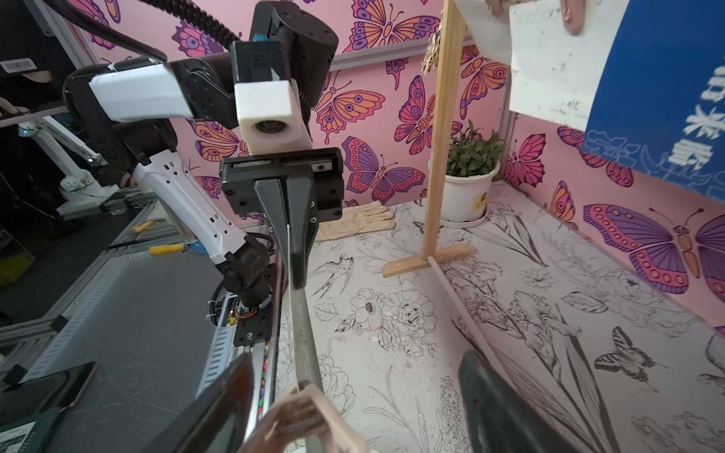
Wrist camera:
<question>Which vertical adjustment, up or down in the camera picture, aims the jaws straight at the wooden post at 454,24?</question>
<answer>up</answer>
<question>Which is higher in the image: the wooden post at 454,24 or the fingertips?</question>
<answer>The wooden post at 454,24</answer>
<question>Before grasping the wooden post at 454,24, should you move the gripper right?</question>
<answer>Yes</answer>
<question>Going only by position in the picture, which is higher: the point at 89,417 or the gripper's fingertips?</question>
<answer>The gripper's fingertips</answer>
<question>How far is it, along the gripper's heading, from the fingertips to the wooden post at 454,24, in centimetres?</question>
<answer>33.0</answer>
